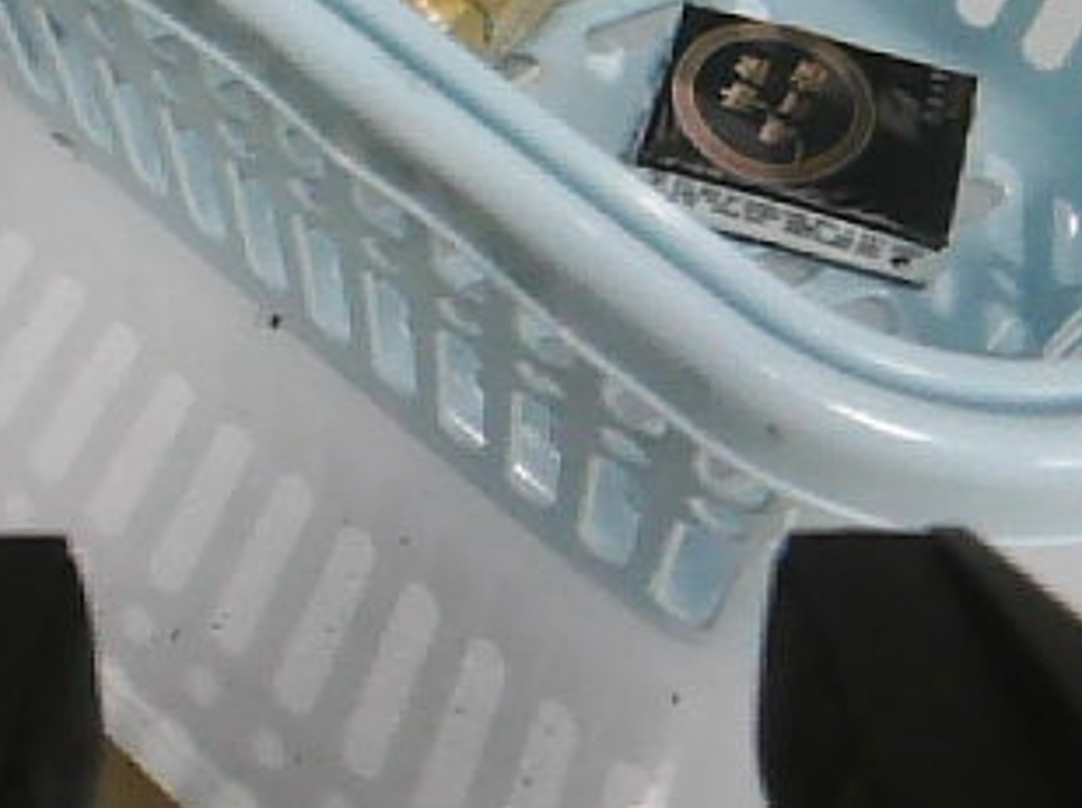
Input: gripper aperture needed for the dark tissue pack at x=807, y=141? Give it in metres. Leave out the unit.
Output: 0.071
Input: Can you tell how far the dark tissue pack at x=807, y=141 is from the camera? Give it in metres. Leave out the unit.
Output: 0.405
